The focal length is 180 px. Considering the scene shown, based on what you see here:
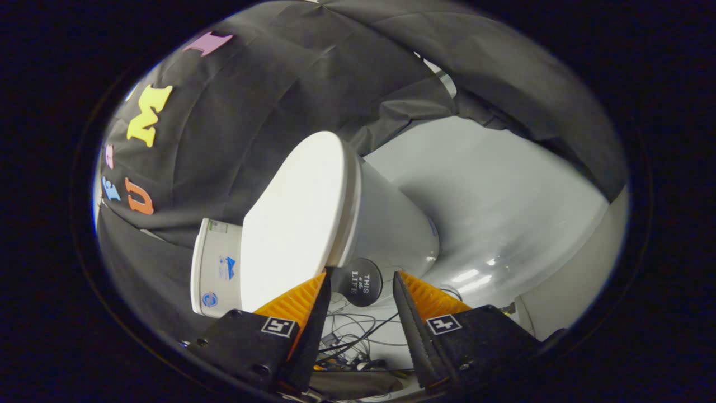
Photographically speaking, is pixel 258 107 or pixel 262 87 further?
pixel 258 107

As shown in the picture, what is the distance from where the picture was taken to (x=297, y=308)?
0.09 meters

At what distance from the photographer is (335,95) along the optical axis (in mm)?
689

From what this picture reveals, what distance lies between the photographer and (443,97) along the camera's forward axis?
2.200ft

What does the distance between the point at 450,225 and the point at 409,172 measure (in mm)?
294

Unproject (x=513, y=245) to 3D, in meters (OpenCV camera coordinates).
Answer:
(0.379, 0.120, 0.319)

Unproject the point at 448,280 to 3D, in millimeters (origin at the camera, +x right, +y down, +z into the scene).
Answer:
(235, 241, 414)

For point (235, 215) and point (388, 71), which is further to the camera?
point (235, 215)

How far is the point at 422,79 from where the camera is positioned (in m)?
0.62

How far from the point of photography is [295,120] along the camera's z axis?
74.0cm

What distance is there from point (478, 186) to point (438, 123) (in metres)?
0.39

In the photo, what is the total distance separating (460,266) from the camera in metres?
0.41

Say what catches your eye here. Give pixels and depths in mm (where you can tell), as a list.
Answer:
- black cloth wall (251, 112): 604 mm
- round dark disc (361, 283)
- toilet bowl (391, 224)
- pale floor (491, 207): 411 mm
- toilet lid (296, 221)
- cistern (215, 268)

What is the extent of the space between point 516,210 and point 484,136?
0.33 metres

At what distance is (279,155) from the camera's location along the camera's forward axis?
868mm

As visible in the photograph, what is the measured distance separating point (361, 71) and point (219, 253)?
0.97 m

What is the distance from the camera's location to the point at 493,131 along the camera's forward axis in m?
0.47

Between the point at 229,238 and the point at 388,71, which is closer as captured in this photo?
the point at 229,238
